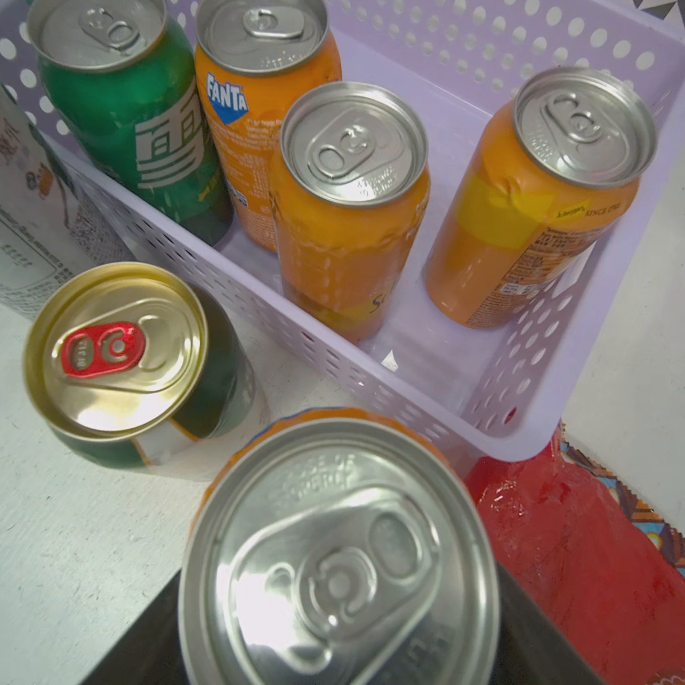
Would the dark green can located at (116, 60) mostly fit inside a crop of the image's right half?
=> no
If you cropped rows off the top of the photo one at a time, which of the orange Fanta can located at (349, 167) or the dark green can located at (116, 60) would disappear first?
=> the dark green can
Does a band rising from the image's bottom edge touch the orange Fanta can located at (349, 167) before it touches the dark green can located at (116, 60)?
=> yes
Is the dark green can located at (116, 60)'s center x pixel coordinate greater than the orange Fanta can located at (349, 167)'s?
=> no
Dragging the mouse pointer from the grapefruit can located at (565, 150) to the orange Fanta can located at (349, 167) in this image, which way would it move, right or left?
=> left
